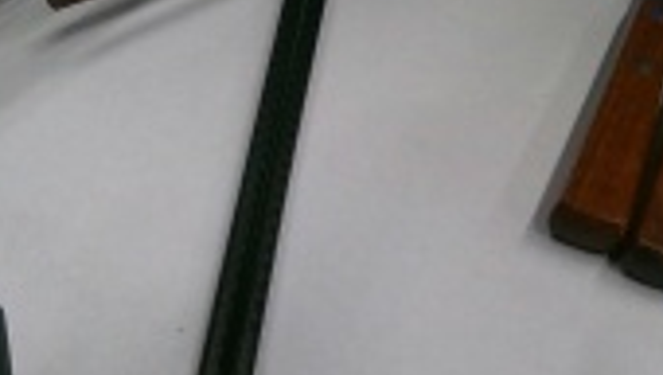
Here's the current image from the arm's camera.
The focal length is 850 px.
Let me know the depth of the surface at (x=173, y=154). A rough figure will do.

8in

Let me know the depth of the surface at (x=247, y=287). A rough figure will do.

7in

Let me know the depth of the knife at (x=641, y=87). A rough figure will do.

8in

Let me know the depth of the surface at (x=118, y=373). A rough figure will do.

6in

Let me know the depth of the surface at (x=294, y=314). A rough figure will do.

7in

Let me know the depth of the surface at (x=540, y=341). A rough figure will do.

7in

